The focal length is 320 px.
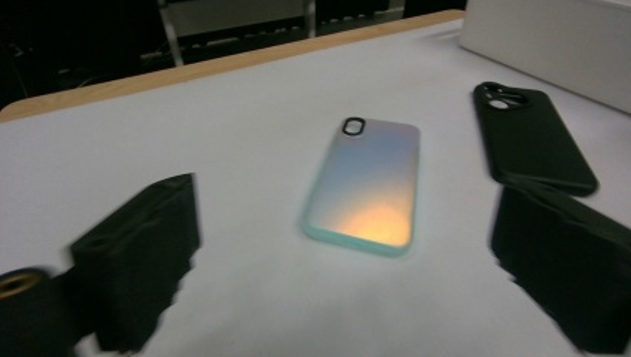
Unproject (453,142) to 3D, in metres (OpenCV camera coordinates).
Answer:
(0.128, -0.034, 0.299)

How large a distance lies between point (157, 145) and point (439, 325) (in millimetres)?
266

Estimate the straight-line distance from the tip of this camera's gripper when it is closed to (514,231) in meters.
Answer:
0.052

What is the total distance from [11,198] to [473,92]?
0.437 m

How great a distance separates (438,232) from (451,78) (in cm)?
25.3

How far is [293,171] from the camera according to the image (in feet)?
0.876

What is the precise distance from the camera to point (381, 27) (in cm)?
59.2

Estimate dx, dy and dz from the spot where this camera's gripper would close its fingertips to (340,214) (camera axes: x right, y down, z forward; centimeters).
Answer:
(0.7, 1.8, 11.2)

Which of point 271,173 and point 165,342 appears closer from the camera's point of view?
point 165,342

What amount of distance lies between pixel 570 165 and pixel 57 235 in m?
0.388

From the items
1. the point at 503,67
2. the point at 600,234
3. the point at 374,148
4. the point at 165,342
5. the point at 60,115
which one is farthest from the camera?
the point at 503,67

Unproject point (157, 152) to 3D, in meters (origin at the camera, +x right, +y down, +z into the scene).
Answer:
(-0.140, -0.024, 0.284)

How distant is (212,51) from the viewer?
200.3 centimetres

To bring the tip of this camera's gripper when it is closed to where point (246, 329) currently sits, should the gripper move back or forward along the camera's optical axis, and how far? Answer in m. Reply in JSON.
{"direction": "forward", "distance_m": 0.059}

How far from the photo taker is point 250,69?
415 mm

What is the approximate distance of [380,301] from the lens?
0.606 ft

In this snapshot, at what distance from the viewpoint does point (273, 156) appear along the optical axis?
281 mm

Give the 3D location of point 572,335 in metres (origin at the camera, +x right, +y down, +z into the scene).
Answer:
(0.054, 0.033, 0.068)

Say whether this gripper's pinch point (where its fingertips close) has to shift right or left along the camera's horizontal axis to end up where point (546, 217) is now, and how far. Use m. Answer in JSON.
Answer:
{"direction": "right", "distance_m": 0.043}

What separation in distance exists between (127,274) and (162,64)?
80.26 inches

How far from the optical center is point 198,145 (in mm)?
293

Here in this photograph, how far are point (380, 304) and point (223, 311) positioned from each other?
8.8cm

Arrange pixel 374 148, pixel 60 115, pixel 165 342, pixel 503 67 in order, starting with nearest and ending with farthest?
pixel 165 342 → pixel 374 148 → pixel 60 115 → pixel 503 67

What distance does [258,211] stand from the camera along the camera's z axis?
23.5 centimetres

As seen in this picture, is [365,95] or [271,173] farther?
[365,95]

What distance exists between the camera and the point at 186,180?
87 millimetres

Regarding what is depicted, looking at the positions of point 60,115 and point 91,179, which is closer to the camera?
point 91,179
